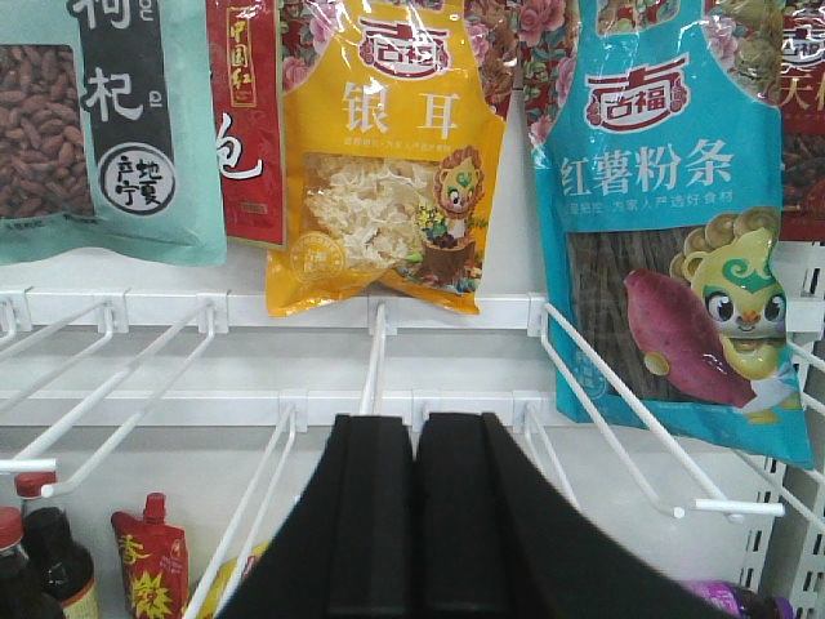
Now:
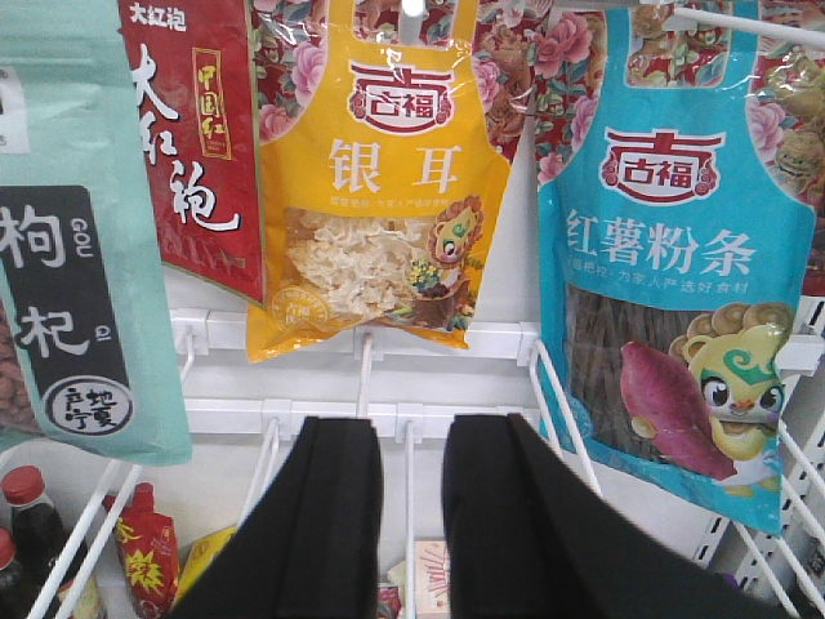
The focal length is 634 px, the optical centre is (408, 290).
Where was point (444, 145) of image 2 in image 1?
[443, 92]
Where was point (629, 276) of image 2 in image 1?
[623, 205]
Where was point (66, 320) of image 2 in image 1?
[125, 83]
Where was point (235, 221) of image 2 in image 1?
[258, 167]
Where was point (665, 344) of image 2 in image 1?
[665, 266]
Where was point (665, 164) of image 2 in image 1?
[641, 94]
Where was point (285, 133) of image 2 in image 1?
[304, 81]
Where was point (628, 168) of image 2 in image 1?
[609, 107]
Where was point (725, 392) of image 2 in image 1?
[729, 305]
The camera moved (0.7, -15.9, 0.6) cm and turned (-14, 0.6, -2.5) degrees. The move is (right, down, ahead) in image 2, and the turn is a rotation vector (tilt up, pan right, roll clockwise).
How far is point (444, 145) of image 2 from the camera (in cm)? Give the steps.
In image 1: (443, 92)
Lens distortion: small
With the camera's turn undone = (443, 92) rotated by (14, -0.6, 2.5) degrees = (453, -94)
Disparity in y = -94 - 145 = -239 px
Pixels from centre = -94 - 290 = -384 px
Depth = (focal length × move down - pixels from centre × move ahead) / disparity = (634 × (-15.9) - (-384) × 0.6) / (-239) = (-10080.6 - (-230.4)) / (-239) = -9850.2 / (-239) = 41.2 cm
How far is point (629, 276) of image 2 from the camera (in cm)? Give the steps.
In image 1: (623, 205)
Lens distortion: small
With the camera's turn undone = (623, 205) rotated by (14, -0.6, 2.5) degrees = (636, 49)
Disparity in y = 49 - 276 = -227 px
Pixels from centre = 49 - 290 = -241 px
Depth = (focal length × move down - pixels from centre × move ahead) / disparity = (634 × (-15.9) - (-241) × 0.6) / (-227) = (-10080.6 - (-144.6)) / (-227) = -9936 / (-227) = 43.8 cm
